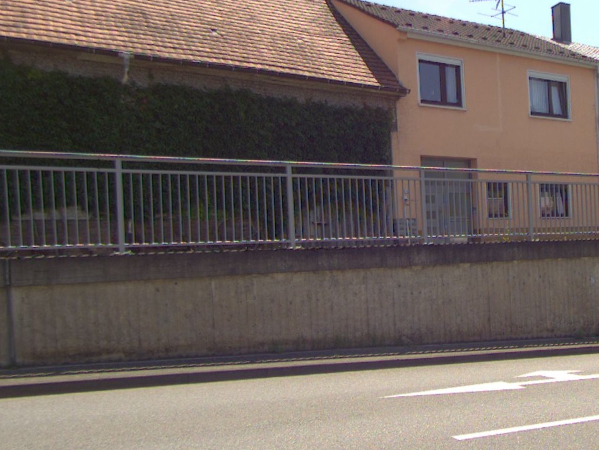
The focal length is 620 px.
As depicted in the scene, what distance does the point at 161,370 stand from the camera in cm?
790

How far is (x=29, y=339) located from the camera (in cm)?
842

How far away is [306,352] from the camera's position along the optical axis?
356 inches

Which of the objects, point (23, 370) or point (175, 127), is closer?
point (23, 370)

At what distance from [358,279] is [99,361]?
156 inches

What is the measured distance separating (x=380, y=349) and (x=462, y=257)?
2501 millimetres

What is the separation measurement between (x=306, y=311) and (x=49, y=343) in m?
3.50

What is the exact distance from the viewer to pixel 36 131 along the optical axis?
1449cm

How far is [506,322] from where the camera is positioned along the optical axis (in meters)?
11.1

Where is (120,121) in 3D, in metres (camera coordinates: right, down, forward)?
(-3.97, -2.23, 15.20)

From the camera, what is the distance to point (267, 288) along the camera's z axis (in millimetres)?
9556

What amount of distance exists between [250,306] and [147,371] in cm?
203

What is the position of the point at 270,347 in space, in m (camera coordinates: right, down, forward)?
(-0.42, 1.78, 9.50)

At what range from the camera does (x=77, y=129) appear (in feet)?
48.9

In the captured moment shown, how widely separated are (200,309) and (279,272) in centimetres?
129

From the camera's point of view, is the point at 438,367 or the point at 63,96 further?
the point at 63,96

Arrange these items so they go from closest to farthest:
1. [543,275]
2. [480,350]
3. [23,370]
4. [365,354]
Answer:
[23,370] → [365,354] → [480,350] → [543,275]

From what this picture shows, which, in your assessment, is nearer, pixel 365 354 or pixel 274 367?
pixel 274 367

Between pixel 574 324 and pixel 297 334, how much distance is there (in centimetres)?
583

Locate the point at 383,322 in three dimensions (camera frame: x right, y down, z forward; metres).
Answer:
(1.40, 1.56, 10.20)

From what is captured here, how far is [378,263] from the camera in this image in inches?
405

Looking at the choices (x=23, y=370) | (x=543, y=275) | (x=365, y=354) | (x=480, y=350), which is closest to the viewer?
(x=23, y=370)

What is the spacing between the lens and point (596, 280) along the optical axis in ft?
39.6
